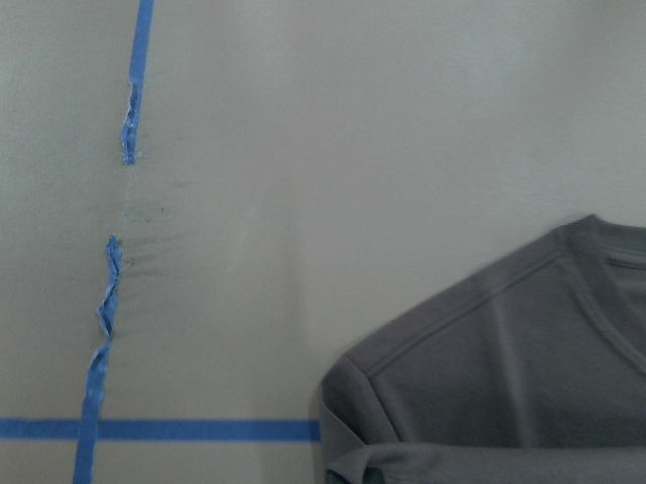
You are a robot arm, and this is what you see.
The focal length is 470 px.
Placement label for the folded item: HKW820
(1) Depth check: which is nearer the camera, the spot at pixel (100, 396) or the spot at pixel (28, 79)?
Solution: When the spot at pixel (100, 396) and the spot at pixel (28, 79) are compared by distance to the camera, the closer is the spot at pixel (100, 396).
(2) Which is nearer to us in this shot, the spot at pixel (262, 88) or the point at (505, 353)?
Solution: When the spot at pixel (262, 88) and the point at (505, 353) are compared by distance to the camera, the closer is the point at (505, 353).
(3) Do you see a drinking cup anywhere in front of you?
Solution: No, there is no drinking cup in view.
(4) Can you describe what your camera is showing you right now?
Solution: I see a plain grey surface with strips of blue tape on it, one of them torn and crumpled with a gap in it. A dark grey garment with visible seams and a neckline lies at the lower right.
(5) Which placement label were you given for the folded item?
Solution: HKW820
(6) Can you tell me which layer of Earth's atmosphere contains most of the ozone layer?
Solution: The stratosphere
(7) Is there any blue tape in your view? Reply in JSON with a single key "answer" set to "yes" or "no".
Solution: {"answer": "yes"}
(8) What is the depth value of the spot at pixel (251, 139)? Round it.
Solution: From the lens, the spot at pixel (251, 139) is about 11in away.
